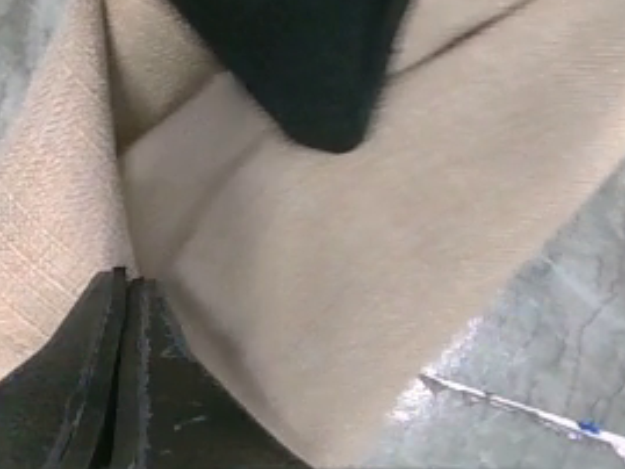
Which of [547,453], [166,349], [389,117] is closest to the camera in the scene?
[166,349]

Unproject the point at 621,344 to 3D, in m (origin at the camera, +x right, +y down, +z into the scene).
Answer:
(0.061, 0.022, 0.195)

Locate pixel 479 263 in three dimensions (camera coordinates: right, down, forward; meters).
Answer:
(0.032, 0.005, 0.184)

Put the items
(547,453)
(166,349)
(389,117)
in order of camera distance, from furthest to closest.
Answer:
1. (547,453)
2. (389,117)
3. (166,349)

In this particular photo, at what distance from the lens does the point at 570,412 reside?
19.7 cm

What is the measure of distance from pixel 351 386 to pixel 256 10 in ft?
0.28

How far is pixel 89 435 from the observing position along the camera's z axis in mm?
82

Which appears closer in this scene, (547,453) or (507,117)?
(507,117)

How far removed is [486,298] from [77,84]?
0.294 ft

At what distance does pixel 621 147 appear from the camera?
0.594 feet

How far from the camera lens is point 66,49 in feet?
0.54

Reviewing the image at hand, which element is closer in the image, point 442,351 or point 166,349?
point 166,349

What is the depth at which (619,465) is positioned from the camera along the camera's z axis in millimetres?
200

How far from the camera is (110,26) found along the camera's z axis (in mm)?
167

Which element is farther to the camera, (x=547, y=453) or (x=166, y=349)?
(x=547, y=453)

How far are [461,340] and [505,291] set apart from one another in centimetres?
1.3

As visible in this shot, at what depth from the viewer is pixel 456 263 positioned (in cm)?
18.3

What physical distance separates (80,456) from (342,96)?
0.08 metres

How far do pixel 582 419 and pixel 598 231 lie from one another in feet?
0.13

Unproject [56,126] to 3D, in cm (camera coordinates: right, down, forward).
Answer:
(-4.7, -2.0, 16.4)

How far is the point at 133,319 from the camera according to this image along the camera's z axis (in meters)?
0.12

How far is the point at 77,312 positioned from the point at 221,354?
0.06m

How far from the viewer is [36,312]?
0.548 ft
